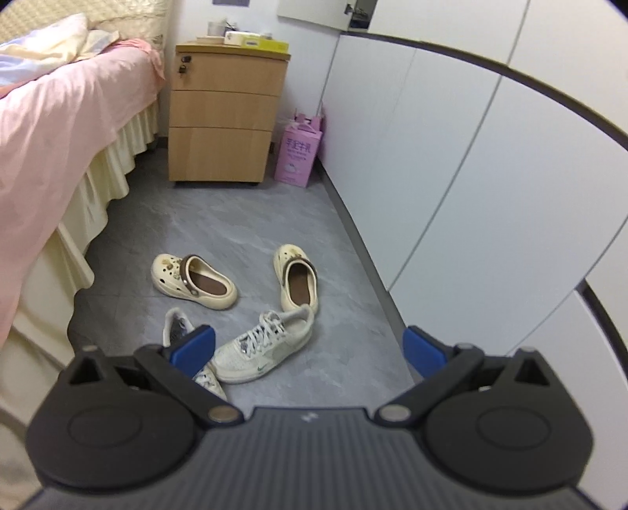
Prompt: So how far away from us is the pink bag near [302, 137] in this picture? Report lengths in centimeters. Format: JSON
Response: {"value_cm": 117.4}

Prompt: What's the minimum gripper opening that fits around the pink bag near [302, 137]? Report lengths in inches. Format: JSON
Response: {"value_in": 6.2}

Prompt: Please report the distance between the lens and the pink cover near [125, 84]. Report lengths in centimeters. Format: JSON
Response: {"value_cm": 63.2}

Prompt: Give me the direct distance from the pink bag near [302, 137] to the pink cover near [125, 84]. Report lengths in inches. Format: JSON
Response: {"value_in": 29.6}

